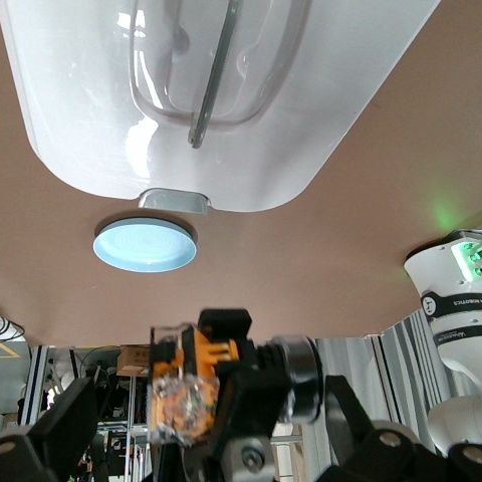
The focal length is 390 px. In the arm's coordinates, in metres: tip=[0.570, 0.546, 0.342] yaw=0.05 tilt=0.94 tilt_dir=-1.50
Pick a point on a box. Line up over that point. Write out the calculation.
Box: at (73, 110)
Going straight down, the gripper lands at: (206, 123)
Error right in the image ≈ -0.091 m
Error up in the image ≈ -0.012 m (measured parallel to the ground, though from here the point appears above the landing spot)
Image right, in the arm's axes = (cos(yaw), sin(yaw)) = (cos(0.05), sin(0.05)) = (0.999, 0.050)
Image up, in the arm's axes = (-sin(yaw), cos(yaw)) = (-0.050, 0.999)
Move = error right × image right + error up × image up = -0.091 × (0.999, 0.050) + (-0.012) × (-0.050, 0.999) = (-0.090, -0.017) m
New position = tip + move = (0.570, 0.546) + (-0.090, -0.017) = (0.480, 0.529) m
Length of the move = √((-0.090)² + (-0.017)²) = 0.092 m
Lined up before moving (within 0.02 m)? 0.092 ≥ 0.02, so no
